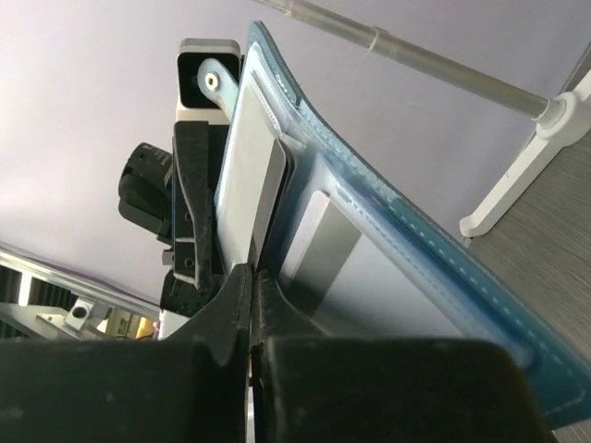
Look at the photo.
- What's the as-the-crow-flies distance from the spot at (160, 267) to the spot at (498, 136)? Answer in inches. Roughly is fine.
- 24 inches
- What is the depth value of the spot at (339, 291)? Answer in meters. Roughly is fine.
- 0.12 meters
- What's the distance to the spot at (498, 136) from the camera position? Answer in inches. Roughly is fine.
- 26 inches
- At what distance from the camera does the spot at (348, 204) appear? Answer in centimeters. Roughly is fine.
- 11 centimeters
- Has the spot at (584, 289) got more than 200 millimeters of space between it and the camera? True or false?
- True
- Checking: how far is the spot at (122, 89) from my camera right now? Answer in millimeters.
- 624 millimeters
